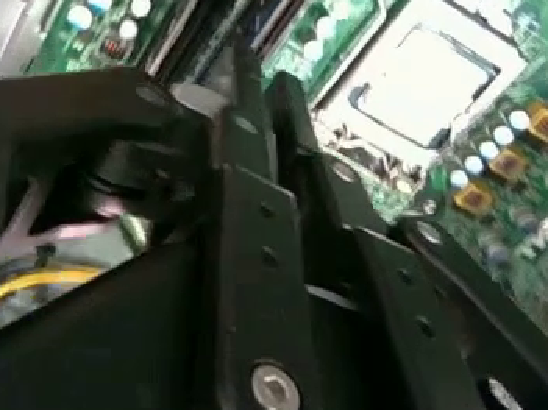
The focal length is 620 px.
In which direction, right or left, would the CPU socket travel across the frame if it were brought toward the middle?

left

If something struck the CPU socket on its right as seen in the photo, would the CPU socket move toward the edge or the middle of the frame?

the middle

